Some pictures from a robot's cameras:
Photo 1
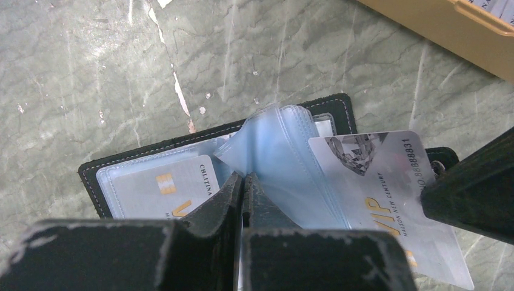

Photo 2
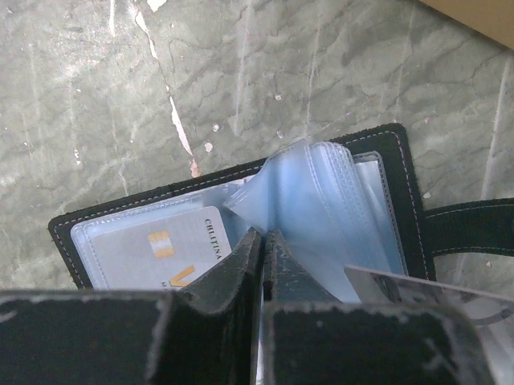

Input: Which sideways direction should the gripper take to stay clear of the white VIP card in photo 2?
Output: right
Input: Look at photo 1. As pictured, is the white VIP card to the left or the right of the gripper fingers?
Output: left
